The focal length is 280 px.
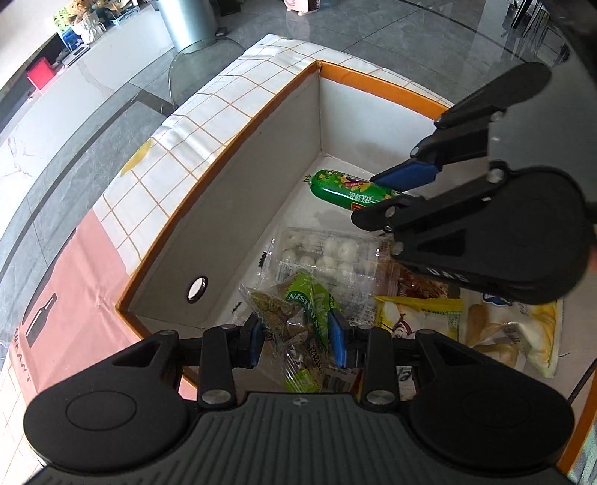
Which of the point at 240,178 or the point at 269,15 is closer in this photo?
the point at 240,178

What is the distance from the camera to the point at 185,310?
17.7cm

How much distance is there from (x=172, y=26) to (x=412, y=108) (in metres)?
1.382

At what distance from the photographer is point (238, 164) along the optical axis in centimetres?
16.9

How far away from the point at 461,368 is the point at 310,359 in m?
0.084

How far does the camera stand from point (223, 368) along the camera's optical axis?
72 millimetres

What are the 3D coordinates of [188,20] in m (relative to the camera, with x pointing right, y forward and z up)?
(-0.513, 0.917, 1.039)

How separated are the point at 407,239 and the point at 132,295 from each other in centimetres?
13.5

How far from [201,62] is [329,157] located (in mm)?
1163

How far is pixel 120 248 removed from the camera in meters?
0.241

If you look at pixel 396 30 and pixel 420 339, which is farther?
pixel 396 30

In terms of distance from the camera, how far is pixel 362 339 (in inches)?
3.99

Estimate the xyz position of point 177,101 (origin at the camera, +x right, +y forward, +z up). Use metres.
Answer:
(-0.479, 0.932, 0.563)

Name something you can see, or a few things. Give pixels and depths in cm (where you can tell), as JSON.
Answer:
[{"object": "clear raisin packet", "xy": [298, 317]}, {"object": "orange box", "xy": [238, 208], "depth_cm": 19.0}]

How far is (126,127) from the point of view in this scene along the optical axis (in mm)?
918

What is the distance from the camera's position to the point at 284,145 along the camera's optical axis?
0.211m

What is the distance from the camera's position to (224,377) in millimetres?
67

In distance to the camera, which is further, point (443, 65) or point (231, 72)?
point (443, 65)
